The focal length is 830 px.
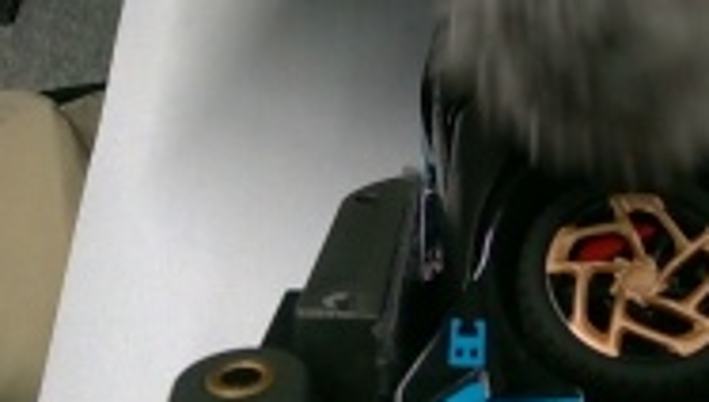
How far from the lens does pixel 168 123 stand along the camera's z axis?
0.589ft

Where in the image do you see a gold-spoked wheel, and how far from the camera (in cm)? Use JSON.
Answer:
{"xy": [631, 278], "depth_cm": 6.9}

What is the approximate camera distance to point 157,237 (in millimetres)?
164

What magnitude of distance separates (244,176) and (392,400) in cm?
10.4

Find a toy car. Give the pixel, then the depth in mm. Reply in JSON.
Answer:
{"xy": [559, 392], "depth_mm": 66}

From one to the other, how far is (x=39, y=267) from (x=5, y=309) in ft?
0.05

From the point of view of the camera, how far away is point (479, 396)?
0.07 m

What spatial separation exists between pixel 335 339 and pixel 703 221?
0.04 metres

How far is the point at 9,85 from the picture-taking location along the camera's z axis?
1.15 metres

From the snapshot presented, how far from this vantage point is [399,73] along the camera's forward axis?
0.18 meters

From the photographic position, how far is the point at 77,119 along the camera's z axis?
31.8 cm

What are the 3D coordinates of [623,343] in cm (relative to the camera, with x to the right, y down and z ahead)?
(2.3, 1.2, 6.7)

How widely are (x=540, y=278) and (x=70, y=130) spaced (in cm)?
26.2

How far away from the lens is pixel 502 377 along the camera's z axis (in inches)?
2.67

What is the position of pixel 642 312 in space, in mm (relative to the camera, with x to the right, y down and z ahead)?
(25, 10, 69)

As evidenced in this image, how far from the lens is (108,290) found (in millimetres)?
159

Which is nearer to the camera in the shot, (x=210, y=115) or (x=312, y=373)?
(x=312, y=373)

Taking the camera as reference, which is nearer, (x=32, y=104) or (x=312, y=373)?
(x=312, y=373)
